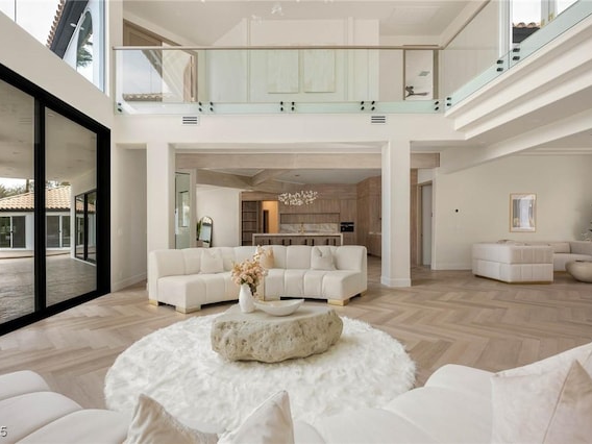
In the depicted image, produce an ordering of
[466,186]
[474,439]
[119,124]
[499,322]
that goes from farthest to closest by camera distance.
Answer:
[466,186] > [119,124] > [499,322] > [474,439]

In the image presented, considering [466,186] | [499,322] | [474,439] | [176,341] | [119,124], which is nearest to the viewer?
[474,439]

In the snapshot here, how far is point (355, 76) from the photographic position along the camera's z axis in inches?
225

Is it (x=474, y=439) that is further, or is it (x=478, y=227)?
(x=478, y=227)

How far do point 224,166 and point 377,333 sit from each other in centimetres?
527

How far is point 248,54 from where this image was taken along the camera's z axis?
5.55 meters

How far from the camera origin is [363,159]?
736cm

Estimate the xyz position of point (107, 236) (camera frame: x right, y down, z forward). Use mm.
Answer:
(-3300, 245, 5291)

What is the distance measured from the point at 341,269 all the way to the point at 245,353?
9.72ft

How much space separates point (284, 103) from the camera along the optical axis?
567 cm

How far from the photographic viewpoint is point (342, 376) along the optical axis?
7.70ft

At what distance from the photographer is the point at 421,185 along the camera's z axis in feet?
29.2

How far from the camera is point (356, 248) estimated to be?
5.29 m

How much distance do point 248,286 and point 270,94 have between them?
3907 millimetres

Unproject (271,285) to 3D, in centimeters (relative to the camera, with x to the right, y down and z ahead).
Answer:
(-39, 98, 481)

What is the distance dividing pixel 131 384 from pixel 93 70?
5.22m

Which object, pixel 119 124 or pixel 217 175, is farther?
pixel 217 175

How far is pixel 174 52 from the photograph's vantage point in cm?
549

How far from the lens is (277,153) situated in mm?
7241

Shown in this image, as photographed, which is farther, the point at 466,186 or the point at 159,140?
the point at 466,186

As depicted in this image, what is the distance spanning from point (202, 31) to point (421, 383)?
8.26 m

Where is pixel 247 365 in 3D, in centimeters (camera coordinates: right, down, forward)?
(-40, 118, 255)

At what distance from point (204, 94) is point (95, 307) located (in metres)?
3.99
